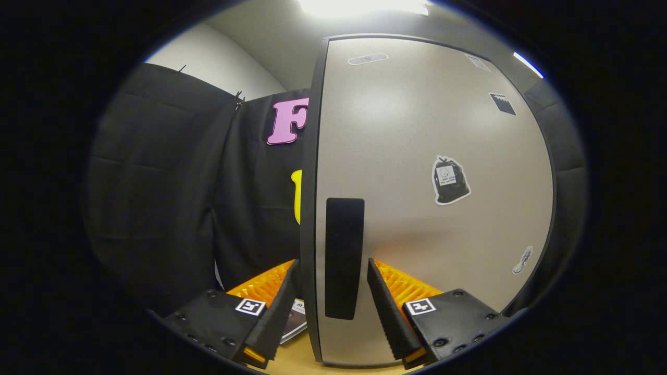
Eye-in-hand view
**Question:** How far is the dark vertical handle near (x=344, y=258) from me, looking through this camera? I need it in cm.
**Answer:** 14.2 centimetres

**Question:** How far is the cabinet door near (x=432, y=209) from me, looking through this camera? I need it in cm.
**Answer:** 13.2 centimetres

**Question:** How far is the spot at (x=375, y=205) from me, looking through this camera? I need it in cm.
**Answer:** 14.3 centimetres

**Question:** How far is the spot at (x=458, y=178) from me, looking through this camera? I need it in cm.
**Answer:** 12.8 centimetres

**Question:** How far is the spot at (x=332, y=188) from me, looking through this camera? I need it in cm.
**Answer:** 15.3 centimetres

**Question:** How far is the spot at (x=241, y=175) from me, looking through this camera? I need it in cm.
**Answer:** 77.3 centimetres

